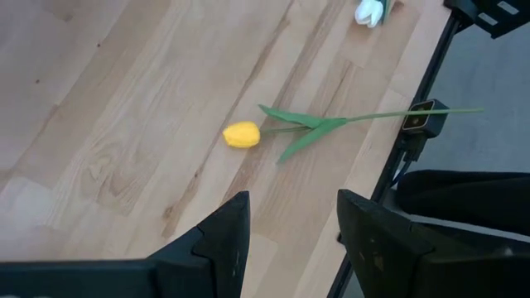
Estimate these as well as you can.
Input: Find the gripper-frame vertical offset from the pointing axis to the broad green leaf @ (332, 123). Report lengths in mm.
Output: 37 mm down
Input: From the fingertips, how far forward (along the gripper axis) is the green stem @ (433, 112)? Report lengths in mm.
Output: 248 mm
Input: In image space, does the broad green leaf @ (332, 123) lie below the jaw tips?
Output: No
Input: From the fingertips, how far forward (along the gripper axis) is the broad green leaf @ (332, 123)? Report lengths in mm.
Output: 275 mm
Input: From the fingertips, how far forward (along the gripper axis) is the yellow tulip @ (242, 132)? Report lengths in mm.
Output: 223 mm
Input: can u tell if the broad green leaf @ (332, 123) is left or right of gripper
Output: Right
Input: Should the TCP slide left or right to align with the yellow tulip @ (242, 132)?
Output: Left
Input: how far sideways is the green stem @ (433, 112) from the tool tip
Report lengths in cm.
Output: 21 cm to the right
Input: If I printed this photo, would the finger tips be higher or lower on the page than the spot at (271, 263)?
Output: Higher
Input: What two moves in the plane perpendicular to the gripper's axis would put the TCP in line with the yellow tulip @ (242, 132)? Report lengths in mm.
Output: 41 mm to the left, then 36 mm down
